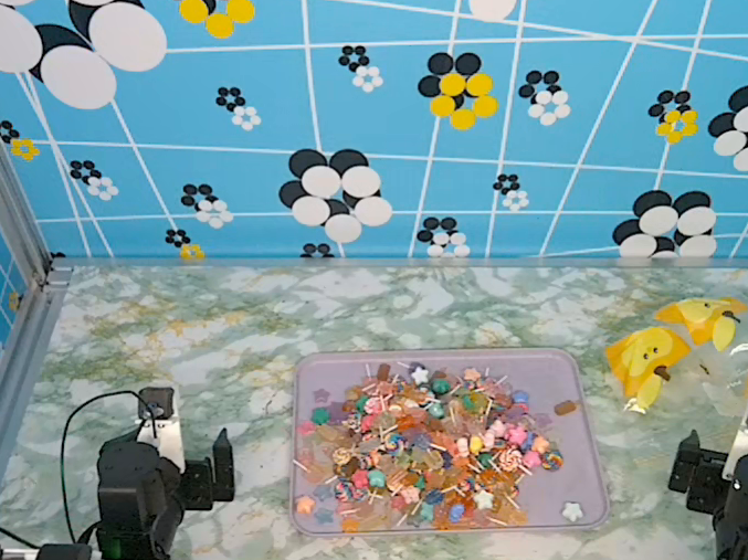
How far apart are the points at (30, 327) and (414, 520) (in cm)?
64.9
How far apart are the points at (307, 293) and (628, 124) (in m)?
0.502
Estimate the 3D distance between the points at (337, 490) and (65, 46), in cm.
63.7
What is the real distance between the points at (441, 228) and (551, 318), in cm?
21.8
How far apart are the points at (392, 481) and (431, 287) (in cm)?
34.8
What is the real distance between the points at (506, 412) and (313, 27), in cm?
53.1
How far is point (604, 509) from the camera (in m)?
0.962
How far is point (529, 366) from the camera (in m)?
1.111
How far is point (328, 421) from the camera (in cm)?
103.5
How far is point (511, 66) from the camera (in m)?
1.027
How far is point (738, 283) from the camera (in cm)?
120.4
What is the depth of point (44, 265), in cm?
125.3
